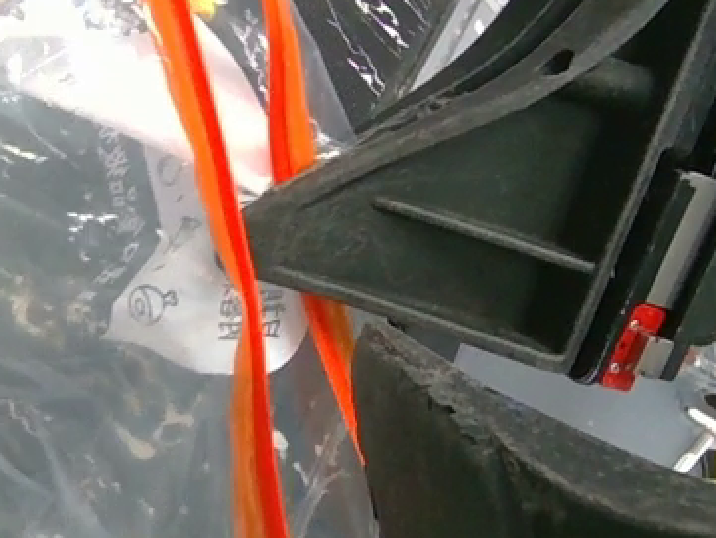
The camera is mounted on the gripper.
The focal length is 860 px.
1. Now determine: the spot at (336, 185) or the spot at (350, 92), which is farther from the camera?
spot at (350, 92)
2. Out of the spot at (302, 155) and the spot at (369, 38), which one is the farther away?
spot at (369, 38)
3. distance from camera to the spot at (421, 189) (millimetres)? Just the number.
191
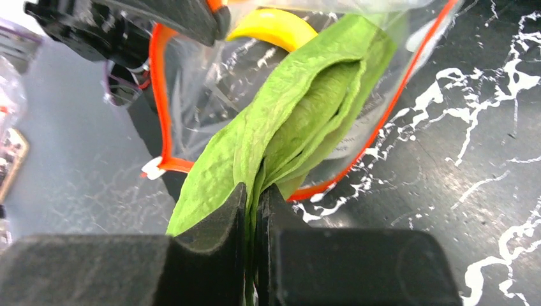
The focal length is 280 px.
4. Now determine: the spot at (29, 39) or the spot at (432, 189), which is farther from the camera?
spot at (29, 39)
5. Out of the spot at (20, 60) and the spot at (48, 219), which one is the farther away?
spot at (20, 60)
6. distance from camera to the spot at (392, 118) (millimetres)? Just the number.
273
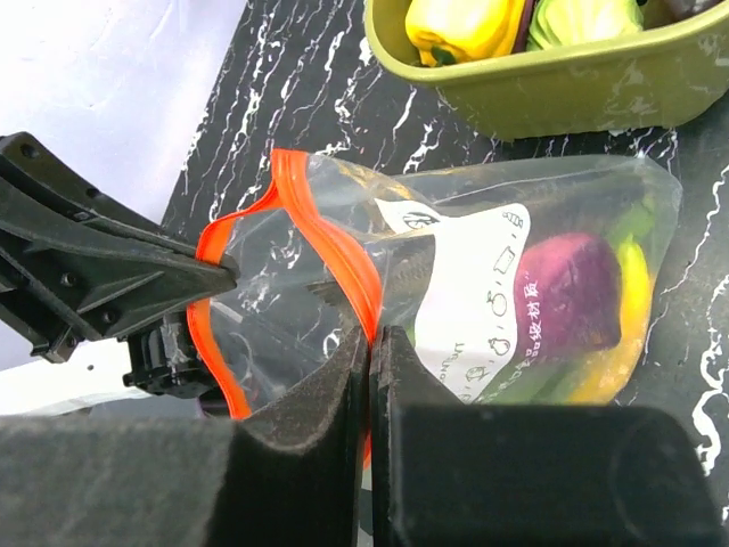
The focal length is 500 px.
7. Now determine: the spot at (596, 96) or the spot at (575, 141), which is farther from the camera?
spot at (575, 141)
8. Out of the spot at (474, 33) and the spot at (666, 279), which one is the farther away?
spot at (666, 279)
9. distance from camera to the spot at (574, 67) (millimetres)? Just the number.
301
